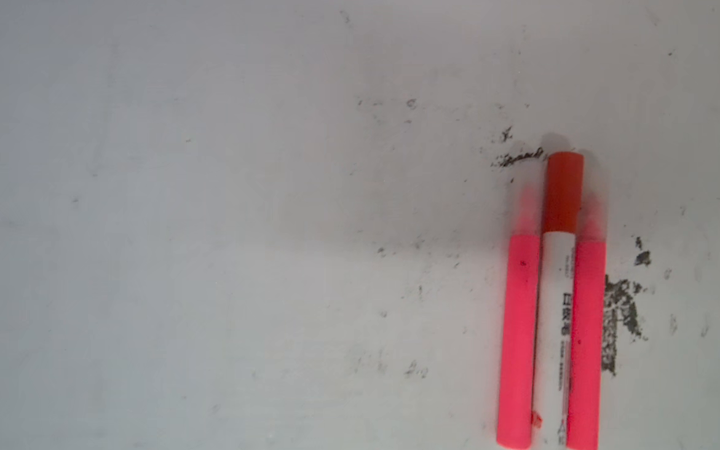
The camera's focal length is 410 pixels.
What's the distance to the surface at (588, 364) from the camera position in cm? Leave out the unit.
17

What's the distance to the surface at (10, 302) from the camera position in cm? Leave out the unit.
22

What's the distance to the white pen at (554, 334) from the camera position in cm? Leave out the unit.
18

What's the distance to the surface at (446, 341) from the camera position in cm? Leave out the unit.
19

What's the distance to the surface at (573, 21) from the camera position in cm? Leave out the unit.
22

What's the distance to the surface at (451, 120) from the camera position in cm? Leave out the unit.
21

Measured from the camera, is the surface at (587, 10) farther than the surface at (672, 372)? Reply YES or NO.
YES

